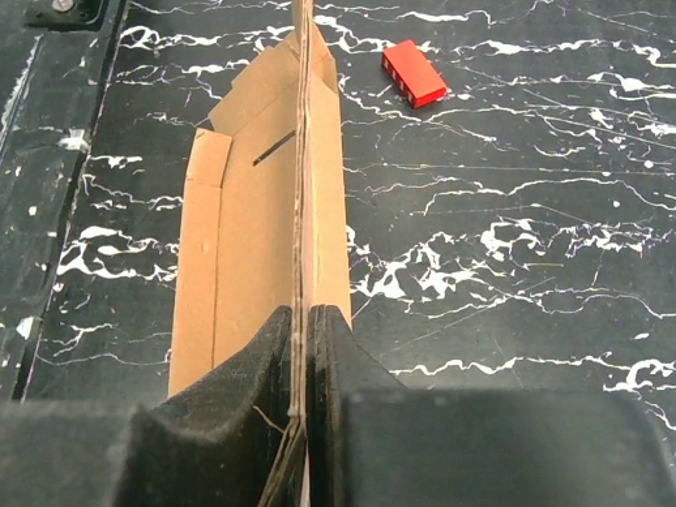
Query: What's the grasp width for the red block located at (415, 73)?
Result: Edge to edge, the red block located at (415, 73) spans 33 millimeters.
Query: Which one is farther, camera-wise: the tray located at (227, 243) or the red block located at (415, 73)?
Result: Of the tray located at (227, 243) and the red block located at (415, 73), the one sitting further away is the red block.
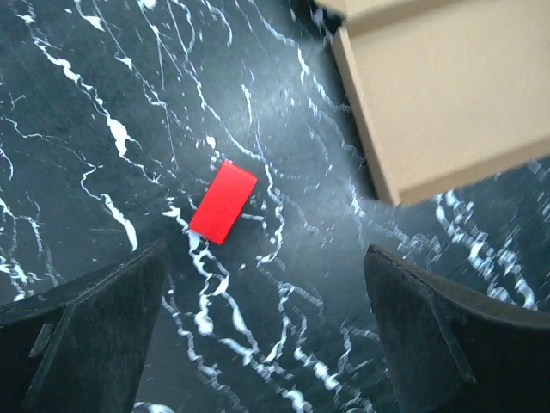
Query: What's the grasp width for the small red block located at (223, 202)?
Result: Edge to edge, the small red block located at (223, 202) spans 29 millimeters.
